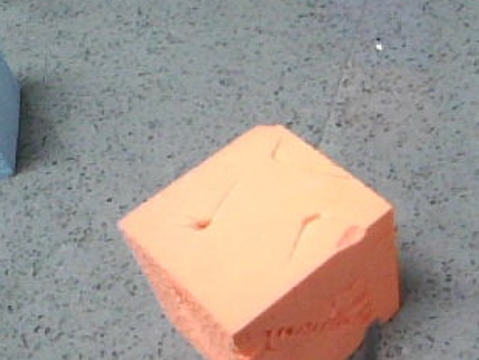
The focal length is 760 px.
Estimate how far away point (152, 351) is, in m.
0.275
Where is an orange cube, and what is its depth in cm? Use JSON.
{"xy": [265, 250], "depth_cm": 22.2}
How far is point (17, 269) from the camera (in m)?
0.305
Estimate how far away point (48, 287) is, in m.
0.298
